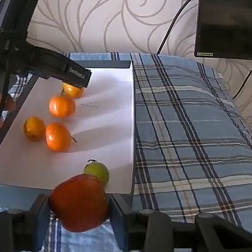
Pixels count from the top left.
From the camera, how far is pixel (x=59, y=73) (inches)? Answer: 9.7 inches.
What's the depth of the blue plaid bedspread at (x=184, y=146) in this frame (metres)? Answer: 0.371 metres.
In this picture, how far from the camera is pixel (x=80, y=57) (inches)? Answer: 21.5 inches.
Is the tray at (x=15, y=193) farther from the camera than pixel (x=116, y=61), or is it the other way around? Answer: Pixel (x=116, y=61).
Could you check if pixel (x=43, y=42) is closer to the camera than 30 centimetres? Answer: No.
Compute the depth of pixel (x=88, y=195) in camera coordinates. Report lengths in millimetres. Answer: 124 millimetres.
